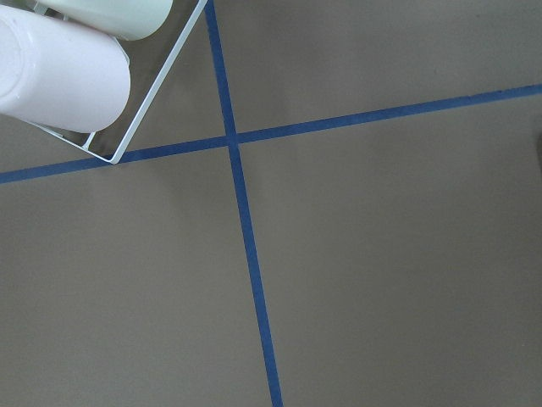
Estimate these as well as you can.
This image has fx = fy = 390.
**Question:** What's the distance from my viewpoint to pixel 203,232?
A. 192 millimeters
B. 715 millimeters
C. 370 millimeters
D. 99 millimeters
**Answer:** C

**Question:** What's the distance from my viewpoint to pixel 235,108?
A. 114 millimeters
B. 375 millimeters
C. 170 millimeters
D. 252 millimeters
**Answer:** B

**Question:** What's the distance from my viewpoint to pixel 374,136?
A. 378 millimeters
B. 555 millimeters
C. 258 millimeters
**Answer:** A

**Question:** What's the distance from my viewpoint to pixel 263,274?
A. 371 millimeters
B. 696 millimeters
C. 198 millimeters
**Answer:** A

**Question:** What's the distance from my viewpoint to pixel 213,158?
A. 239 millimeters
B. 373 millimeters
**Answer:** B

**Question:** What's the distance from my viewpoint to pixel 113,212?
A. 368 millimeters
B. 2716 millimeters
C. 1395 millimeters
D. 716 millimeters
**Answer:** A

